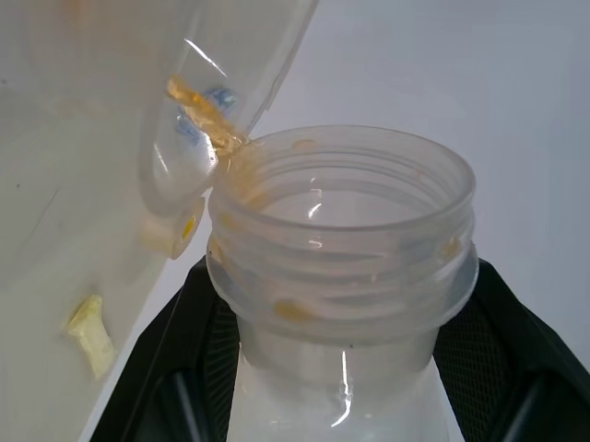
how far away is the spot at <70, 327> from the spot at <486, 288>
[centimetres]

44.1 centimetres

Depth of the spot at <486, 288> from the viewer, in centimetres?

7.0 centimetres

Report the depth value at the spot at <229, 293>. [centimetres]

6.9 centimetres

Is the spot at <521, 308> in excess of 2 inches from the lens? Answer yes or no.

yes

